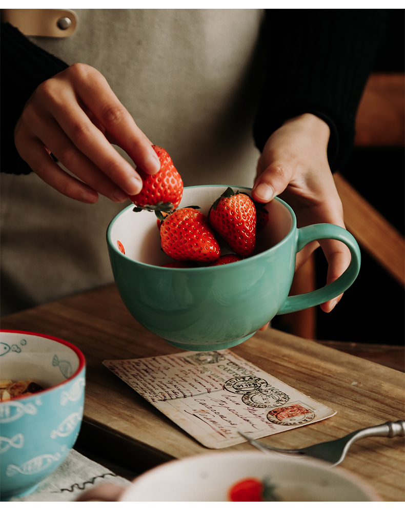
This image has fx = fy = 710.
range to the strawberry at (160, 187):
16.7 inches
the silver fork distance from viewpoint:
15.0 inches
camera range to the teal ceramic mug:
15.3 inches
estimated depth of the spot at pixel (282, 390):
17.2 inches
